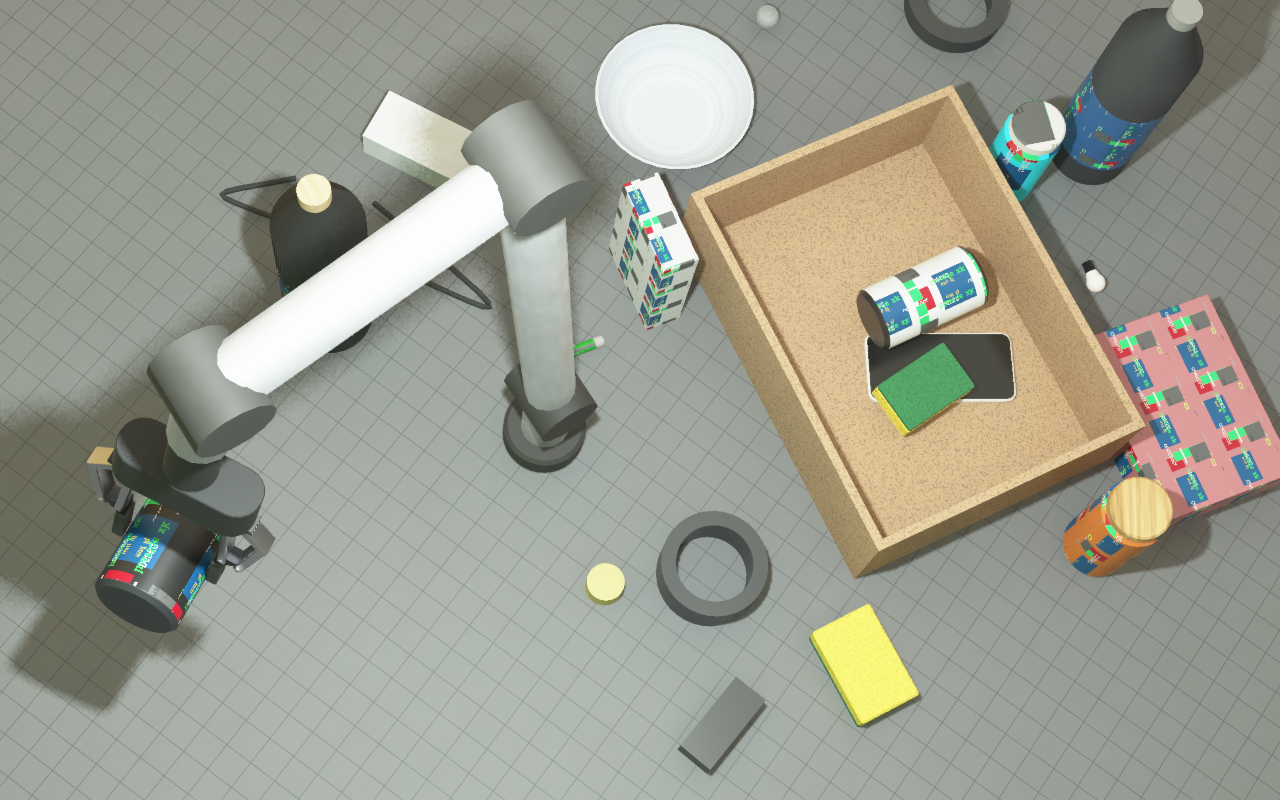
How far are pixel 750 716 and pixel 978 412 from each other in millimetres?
406

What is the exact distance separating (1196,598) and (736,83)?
71.3 cm

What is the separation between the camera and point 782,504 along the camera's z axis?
210.2 centimetres

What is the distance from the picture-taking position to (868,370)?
7.033 feet

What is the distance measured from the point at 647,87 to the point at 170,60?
50.2 centimetres

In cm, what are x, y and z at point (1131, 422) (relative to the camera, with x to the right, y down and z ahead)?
(48.0, 2.2, 203.7)

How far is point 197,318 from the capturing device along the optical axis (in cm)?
210.2

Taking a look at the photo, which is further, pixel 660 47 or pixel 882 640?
pixel 660 47

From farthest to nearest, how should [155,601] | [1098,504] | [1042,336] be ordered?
[1042,336] → [1098,504] → [155,601]

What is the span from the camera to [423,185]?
2.17m

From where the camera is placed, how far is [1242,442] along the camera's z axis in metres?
2.11

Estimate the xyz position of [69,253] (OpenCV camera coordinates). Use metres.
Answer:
(-0.577, -0.148, 2.110)

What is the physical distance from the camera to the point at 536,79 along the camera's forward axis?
2.22 metres

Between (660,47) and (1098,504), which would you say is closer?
(1098,504)

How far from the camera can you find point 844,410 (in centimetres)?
213.6

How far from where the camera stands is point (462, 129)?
2.15 meters

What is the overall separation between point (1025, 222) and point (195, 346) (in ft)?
3.21
